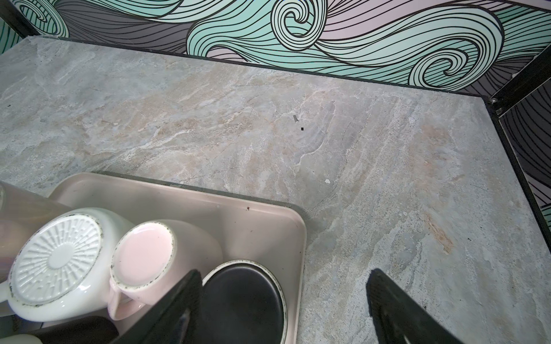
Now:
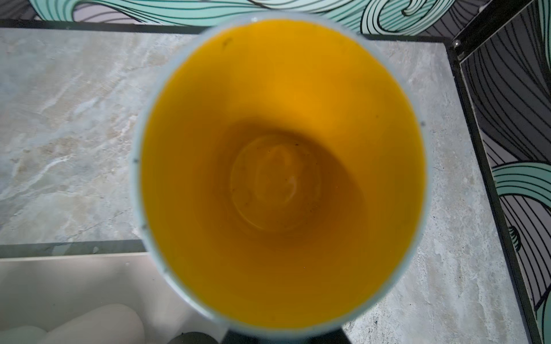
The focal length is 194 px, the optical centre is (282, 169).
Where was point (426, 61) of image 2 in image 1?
[466, 108]
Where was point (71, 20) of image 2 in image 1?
[205, 56]
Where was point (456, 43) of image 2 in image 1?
[493, 100]
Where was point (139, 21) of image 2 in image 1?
[247, 61]
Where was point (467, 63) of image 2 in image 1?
[506, 117]
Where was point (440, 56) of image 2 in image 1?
[479, 106]
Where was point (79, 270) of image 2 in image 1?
[184, 202]
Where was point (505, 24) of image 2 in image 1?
[538, 87]
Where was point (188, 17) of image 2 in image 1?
[280, 61]
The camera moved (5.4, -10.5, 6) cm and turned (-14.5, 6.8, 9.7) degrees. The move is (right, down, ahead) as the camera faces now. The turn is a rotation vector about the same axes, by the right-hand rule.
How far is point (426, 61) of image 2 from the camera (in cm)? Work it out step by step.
In image 1: (466, 108)
Lens distortion: small, but non-square pixels can throw off triangulation
Estimated depth ≈ 33.3 cm
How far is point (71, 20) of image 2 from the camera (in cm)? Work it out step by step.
In image 1: (205, 56)
Lens distortion: small, but non-square pixels can throw off triangulation
Estimated depth ≈ 33.4 cm
